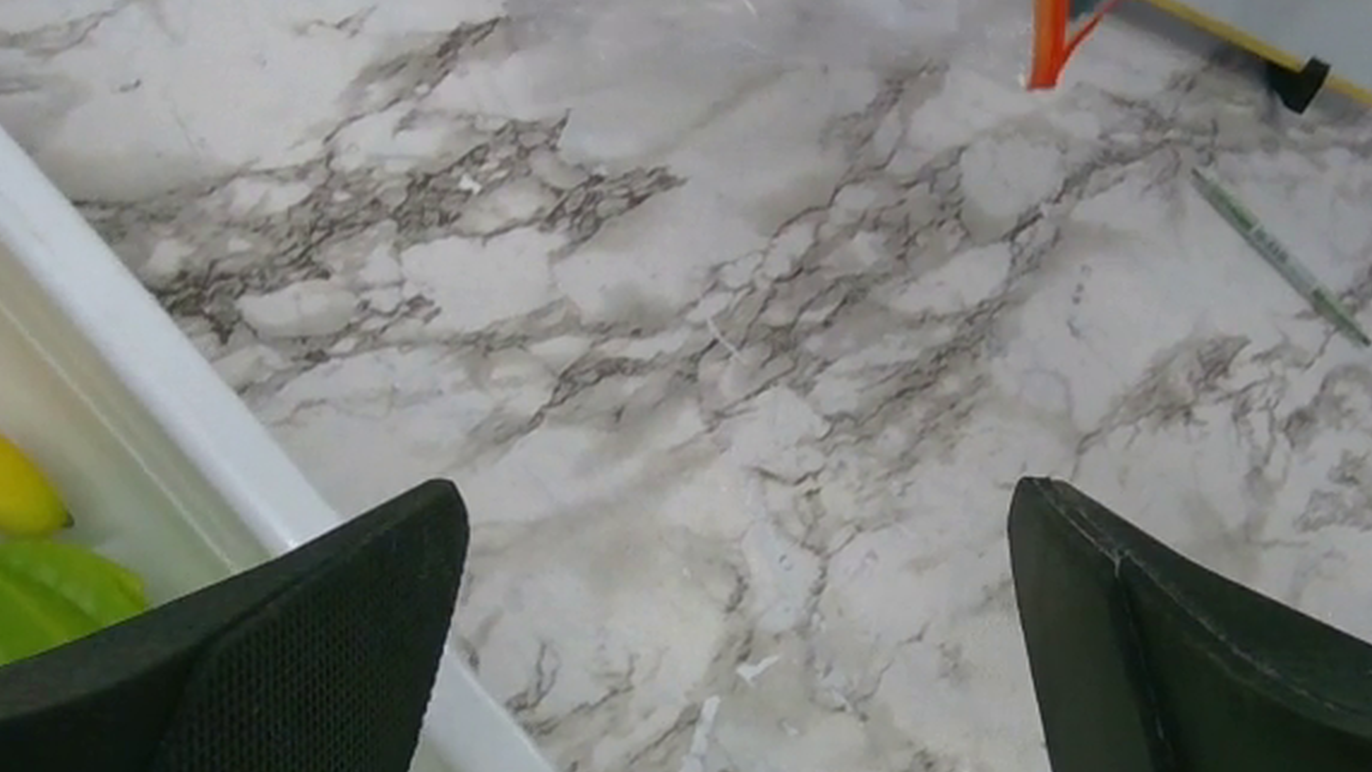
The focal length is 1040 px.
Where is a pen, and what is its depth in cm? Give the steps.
Location: (1212, 188)
Edges: (1189, 167), (1366, 344)
Apparent span = sqrt((1366 - 1189)**2 + (344 - 167)**2) = 250 px
Physical span ~ 13.9 cm
Depth = focal length * physical span / apparent span = 1040 * 13.9 / 250 = 57.8 cm
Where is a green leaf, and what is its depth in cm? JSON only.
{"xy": [32, 595], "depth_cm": 28.4}
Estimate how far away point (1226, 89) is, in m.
0.61
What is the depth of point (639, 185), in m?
0.45
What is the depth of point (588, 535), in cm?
38.9
